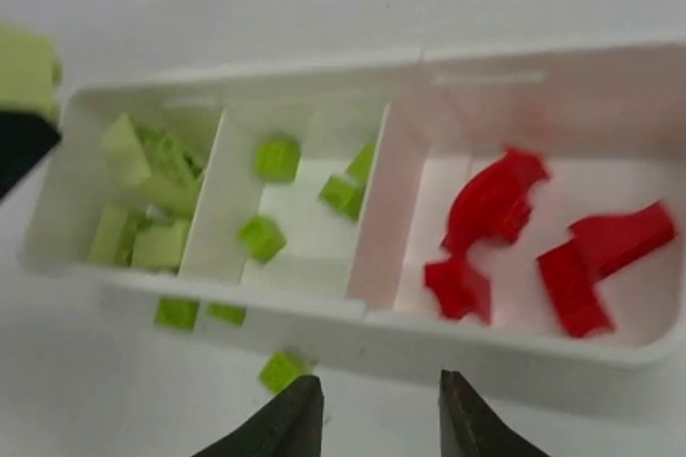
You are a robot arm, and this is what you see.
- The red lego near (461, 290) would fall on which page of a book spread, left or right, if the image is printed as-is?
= right
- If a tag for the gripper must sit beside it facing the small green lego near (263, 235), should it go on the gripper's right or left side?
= left
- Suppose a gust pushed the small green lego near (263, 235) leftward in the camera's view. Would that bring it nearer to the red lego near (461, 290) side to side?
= no
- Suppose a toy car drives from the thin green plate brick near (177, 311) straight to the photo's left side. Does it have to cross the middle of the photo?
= no
